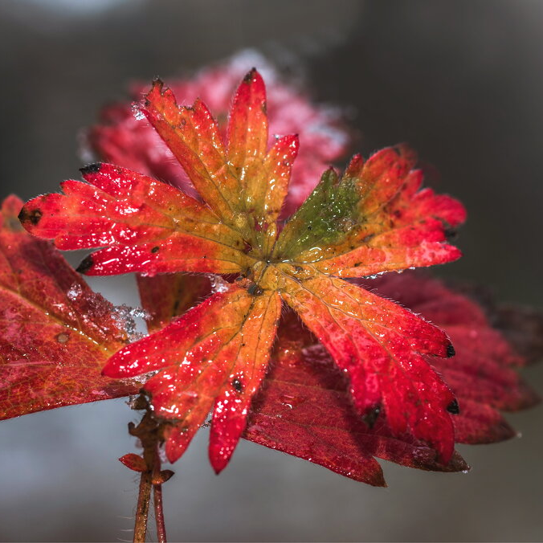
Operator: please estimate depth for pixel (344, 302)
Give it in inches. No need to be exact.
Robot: 2 inches.
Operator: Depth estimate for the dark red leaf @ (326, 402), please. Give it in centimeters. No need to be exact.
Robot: Around 6 centimeters.
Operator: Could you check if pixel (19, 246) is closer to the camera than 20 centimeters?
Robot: yes
